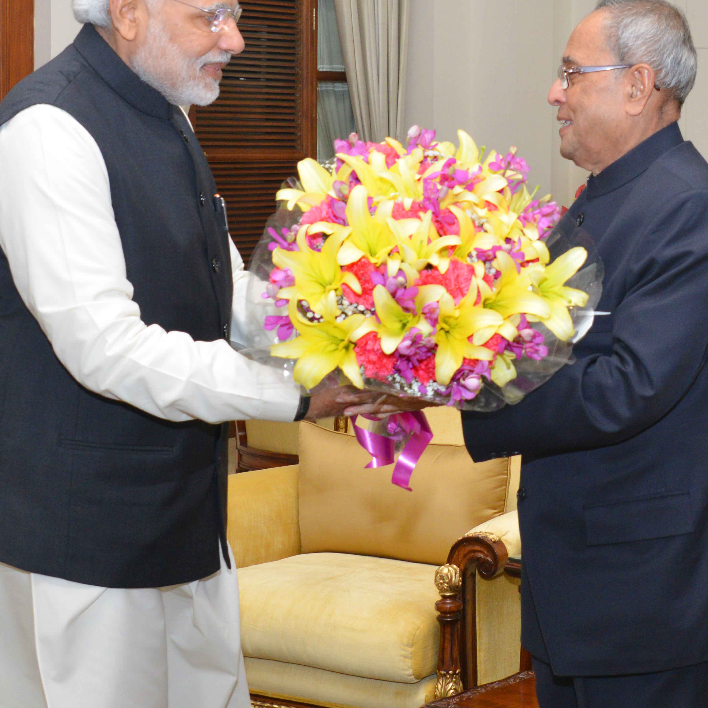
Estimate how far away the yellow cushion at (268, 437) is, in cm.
446.1
